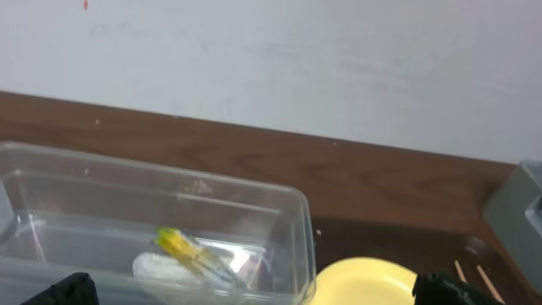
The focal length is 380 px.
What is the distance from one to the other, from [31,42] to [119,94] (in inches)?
5.77

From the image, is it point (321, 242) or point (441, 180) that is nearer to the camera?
point (321, 242)

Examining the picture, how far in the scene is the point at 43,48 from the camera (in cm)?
56.2

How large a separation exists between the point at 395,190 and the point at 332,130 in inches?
6.01

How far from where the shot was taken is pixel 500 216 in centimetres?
56.5

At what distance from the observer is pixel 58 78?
592 millimetres

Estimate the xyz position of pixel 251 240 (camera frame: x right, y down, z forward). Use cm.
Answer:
(-2.3, 10.4, 44.4)

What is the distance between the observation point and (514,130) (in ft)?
2.30

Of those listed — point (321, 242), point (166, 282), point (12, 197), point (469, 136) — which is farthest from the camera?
point (469, 136)

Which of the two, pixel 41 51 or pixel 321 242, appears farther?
pixel 41 51

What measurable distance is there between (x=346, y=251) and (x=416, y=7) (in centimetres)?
36.8

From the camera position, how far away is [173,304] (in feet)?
1.01

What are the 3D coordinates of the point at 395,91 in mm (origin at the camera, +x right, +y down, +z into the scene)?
(208, -103, 640)

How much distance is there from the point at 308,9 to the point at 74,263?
451 millimetres

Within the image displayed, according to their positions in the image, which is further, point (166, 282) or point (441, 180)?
point (441, 180)

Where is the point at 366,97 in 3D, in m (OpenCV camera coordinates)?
(0.161, -0.092, 0.646)

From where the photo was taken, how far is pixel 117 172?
14.96 inches

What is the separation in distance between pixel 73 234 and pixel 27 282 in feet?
0.39

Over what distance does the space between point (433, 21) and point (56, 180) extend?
557mm

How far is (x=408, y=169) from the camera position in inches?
25.94

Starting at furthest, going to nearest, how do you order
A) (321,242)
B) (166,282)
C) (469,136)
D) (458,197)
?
(469,136)
(458,197)
(321,242)
(166,282)

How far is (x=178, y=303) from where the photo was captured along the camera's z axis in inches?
12.10

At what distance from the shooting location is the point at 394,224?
1.730 ft
